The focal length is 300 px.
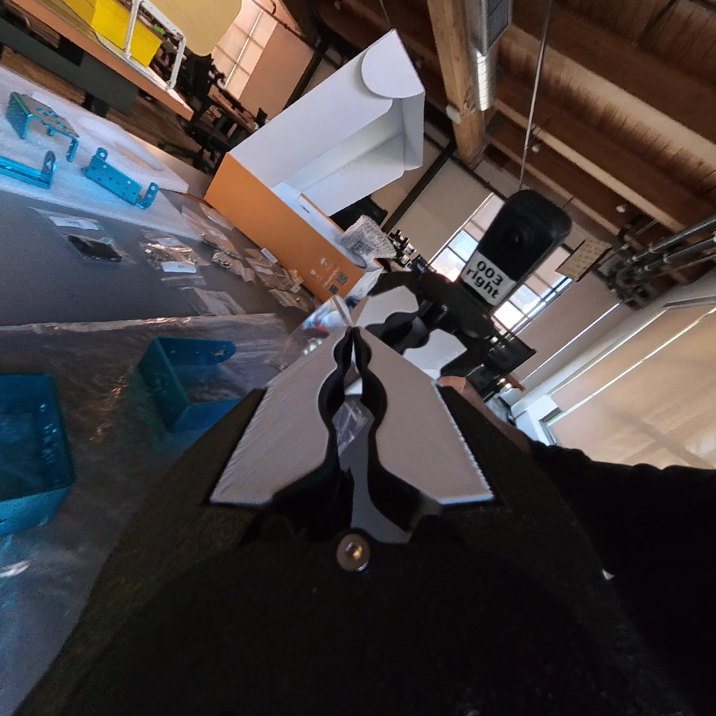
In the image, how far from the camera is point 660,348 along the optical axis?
353.1 cm

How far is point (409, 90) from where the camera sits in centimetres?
40.3

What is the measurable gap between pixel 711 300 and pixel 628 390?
54.39 inches

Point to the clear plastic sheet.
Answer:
(116, 348)

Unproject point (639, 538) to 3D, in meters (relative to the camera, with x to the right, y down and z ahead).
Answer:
(0.262, 0.168, 0.280)

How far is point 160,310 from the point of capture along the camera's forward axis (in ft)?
0.789

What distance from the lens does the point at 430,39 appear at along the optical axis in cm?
439.7

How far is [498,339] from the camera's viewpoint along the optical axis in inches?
86.18

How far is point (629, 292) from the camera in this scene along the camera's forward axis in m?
4.982

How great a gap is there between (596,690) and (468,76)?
5468 millimetres

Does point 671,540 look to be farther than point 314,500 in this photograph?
Yes

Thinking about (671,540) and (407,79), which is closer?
(671,540)

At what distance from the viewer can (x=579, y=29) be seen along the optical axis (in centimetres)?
280.3

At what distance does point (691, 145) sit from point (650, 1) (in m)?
1.157

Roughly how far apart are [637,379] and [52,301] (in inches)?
182.40

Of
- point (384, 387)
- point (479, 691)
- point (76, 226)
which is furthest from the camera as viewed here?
point (76, 226)

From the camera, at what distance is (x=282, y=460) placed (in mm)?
72

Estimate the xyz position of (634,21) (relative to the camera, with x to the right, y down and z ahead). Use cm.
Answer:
(233.0, -283.9, 253.4)
